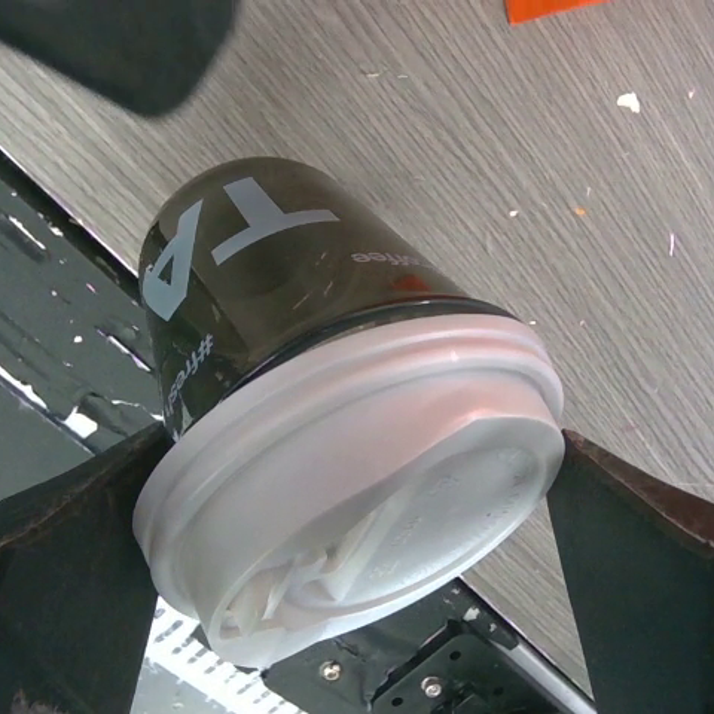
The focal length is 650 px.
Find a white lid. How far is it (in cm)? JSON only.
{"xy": [363, 469], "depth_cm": 9.4}
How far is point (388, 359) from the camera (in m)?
0.097
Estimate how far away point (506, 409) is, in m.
0.104
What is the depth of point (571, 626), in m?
0.357
